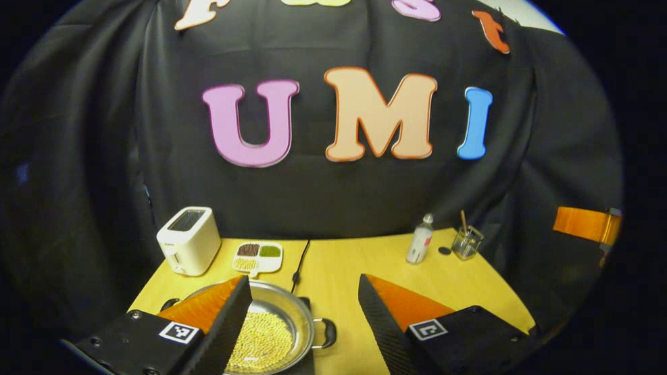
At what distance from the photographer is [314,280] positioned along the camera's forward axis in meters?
0.60

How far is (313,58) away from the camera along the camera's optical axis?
1.714ft

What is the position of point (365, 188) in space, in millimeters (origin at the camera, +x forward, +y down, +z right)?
(714, 5, 109)

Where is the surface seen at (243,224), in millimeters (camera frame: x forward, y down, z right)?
(727, 157, -325)

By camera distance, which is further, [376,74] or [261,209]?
[261,209]

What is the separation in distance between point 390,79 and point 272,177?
512mm

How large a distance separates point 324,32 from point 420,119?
42.4cm

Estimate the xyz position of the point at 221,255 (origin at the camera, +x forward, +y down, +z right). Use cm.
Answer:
(63.5, 27.2, -37.9)

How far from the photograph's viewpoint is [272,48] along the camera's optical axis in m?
0.49

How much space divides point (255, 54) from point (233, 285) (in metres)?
0.67

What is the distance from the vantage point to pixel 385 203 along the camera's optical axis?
0.75m

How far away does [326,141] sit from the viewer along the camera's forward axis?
0.63m

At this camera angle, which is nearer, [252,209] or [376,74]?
[376,74]

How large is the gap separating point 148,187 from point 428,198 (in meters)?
1.08

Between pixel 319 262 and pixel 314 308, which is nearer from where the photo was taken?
pixel 314 308

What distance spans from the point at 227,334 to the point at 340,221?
2.256ft

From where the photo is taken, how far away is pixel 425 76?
55.8cm

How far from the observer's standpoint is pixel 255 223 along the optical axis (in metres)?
0.73

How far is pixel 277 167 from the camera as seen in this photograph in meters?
0.65

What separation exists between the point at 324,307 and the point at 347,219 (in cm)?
36.2

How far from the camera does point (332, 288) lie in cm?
57.2
